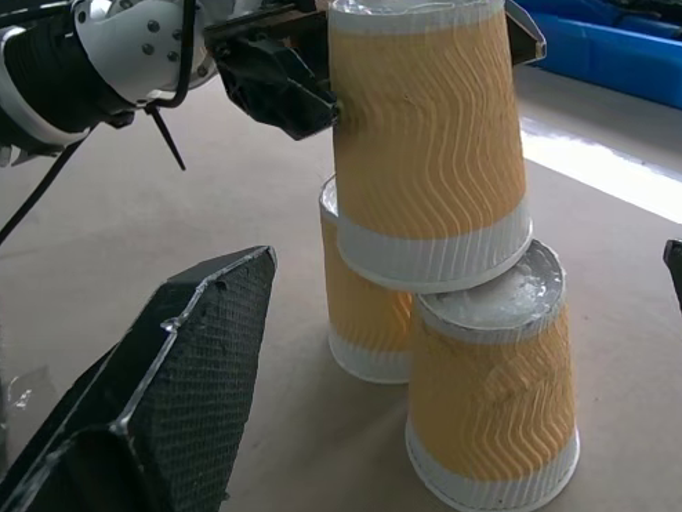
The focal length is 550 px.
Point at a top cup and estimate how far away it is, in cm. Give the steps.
Location: (427, 135)
Endpoints: (335, 145), (518, 129)
Apparent span = √((518 - 335)² + (145 - 129)²) = 184 px
True span ≈ 5.9 cm
Depth = focal length · true span / apparent span = 550 · 5.9 / 184 = 17.6 cm
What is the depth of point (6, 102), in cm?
26.9
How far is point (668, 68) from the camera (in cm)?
46.9
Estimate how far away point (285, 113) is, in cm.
17.9
